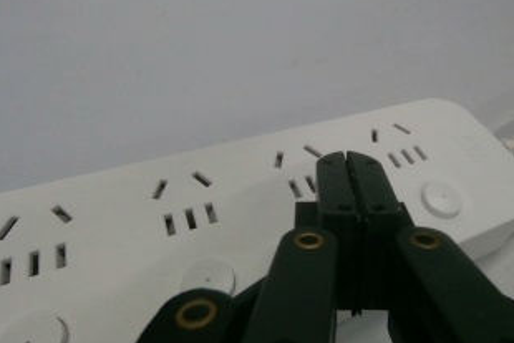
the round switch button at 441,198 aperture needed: 0.015 m
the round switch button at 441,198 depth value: 0.131 m
